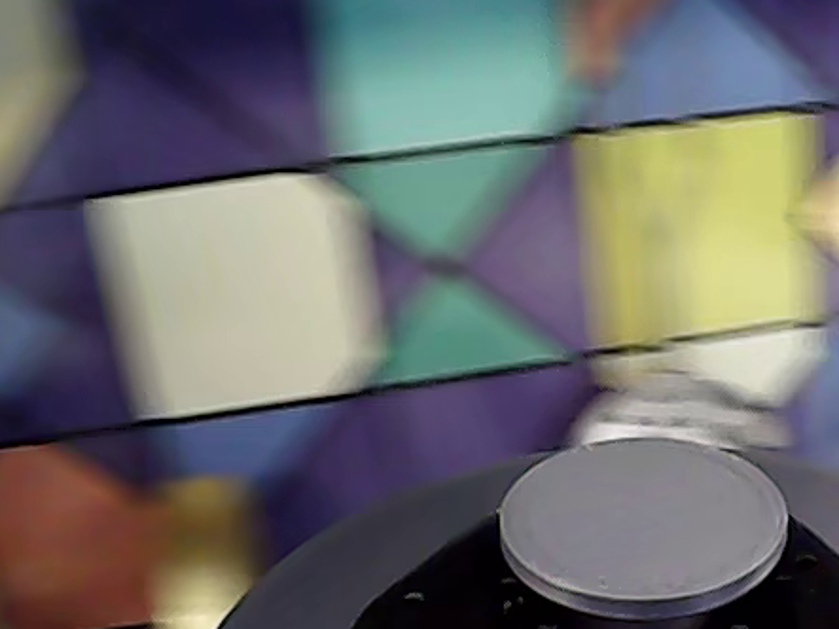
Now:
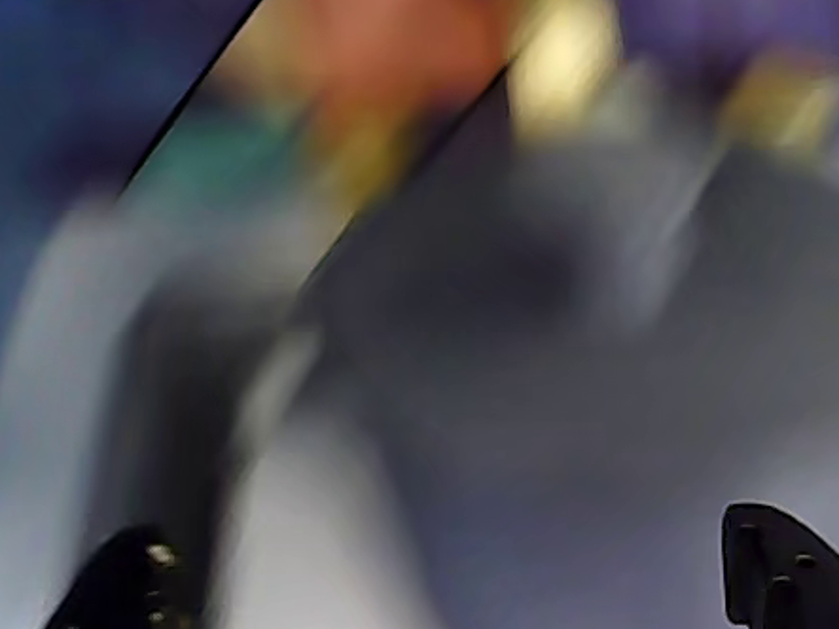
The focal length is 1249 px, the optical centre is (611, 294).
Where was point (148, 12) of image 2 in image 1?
out of view
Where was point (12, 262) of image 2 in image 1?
out of view
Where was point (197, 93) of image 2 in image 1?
out of view
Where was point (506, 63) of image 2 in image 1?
[149, 611]
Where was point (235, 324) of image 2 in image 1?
out of view
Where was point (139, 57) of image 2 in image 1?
out of view
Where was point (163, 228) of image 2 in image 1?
out of view
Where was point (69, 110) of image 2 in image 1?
out of view
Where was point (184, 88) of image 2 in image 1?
out of view
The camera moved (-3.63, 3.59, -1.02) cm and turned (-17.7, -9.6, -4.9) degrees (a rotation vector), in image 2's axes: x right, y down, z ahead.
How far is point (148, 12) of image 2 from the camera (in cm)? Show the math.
Same point in image 1: out of view, so can't triangulate
Depth ≈ 32.3 cm
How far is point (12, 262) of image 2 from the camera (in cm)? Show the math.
Same point in image 1: out of view, so can't triangulate
Depth ≈ 33.7 cm
